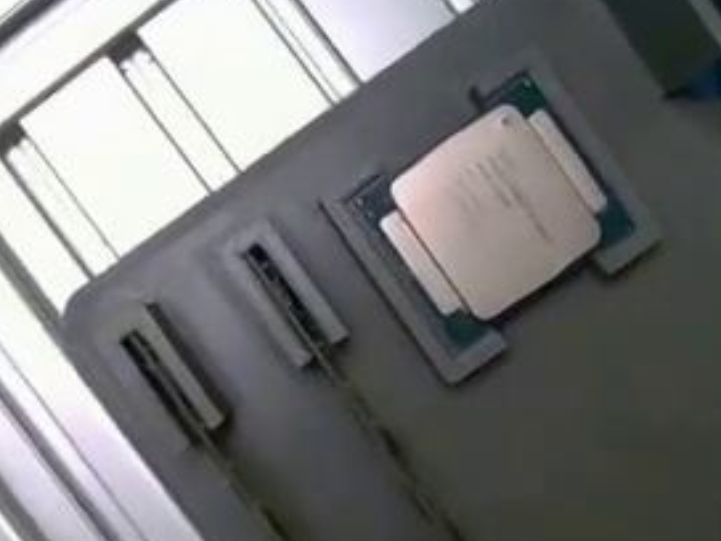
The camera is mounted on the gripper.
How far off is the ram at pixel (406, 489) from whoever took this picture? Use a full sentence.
The ram at pixel (406, 489) is at a depth of 10.6 inches.
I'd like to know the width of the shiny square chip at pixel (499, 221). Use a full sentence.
The shiny square chip at pixel (499, 221) is roughly 1.7 inches across.
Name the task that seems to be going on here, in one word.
Assembly
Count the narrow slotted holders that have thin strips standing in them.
There are two narrow slotted holders with thin strips in them.
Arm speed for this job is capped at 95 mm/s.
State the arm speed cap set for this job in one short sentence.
The arm speed is capped at 95 mm/s.
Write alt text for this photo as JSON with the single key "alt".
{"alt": "A tilted view of a silver square processor in a gray holder beside two slotted holders with thin strips, on a dark gray board."}
